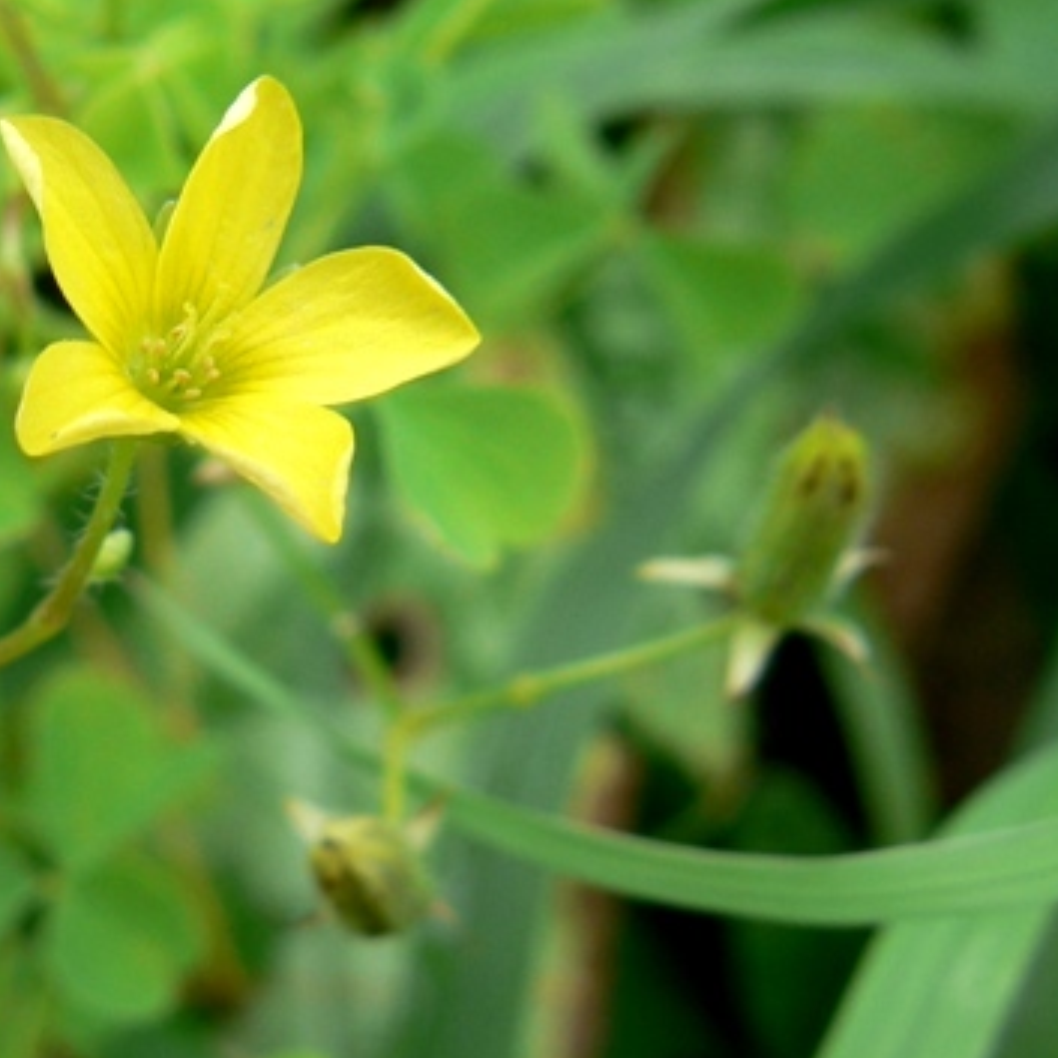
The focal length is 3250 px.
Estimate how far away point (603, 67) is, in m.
0.163
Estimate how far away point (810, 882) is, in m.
0.119
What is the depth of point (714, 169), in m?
0.188
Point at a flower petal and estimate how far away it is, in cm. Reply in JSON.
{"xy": [232, 208], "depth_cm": 10.6}
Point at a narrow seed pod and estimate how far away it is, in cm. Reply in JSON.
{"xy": [804, 526], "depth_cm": 11.9}
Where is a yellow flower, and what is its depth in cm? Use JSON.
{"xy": [217, 310], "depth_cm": 11.0}
